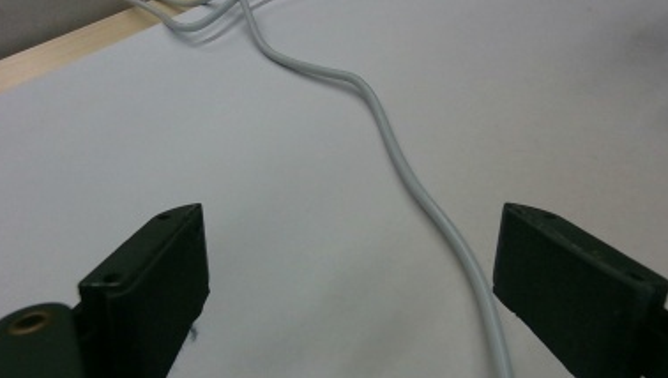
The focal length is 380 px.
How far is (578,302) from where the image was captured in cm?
7.5

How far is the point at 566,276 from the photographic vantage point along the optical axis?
0.253 ft

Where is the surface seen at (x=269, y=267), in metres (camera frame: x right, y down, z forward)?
(-0.035, 0.042, 0.204)

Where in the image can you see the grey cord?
(407, 177)

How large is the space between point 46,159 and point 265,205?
16.1 cm

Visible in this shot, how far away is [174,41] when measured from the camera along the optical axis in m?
0.35

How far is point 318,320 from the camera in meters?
0.19

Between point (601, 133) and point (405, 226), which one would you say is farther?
point (601, 133)

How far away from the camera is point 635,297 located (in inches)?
2.54

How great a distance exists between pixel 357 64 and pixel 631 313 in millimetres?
286

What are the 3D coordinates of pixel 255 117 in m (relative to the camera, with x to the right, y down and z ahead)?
(-0.058, -0.053, 0.281)

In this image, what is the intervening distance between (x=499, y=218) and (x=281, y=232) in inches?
4.96

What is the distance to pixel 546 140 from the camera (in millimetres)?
265

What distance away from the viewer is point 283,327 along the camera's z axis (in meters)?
0.18

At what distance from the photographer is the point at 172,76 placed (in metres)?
0.31

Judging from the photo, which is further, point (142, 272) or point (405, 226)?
point (405, 226)

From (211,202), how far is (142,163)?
63mm

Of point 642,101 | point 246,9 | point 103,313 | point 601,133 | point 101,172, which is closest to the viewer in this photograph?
point 103,313
